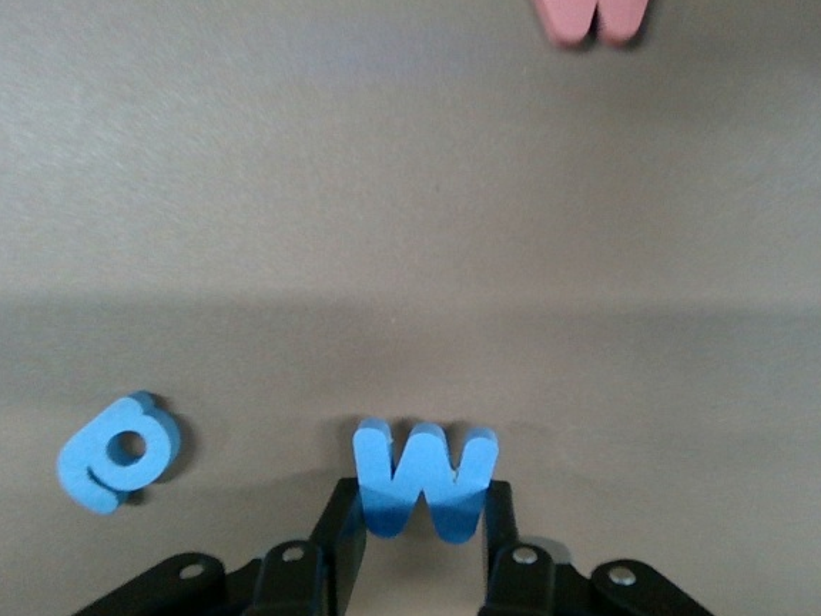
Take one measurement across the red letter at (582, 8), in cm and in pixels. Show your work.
Physical size ≈ 2.8 cm
Edge pixels: (538, 8), (644, 8)
Size in pixels = 644 − 538 = 106 px
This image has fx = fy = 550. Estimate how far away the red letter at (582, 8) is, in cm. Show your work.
Distance = focal length × physical size / size in pixels = 550 × 2.8 / 106 = 14.5 cm
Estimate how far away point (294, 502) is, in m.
0.166
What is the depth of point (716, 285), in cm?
16.6
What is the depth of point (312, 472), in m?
0.165
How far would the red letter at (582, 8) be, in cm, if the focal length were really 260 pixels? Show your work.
Distance = focal length × physical size / size in pixels = 260 × 2.8 / 106 = 6.9 cm
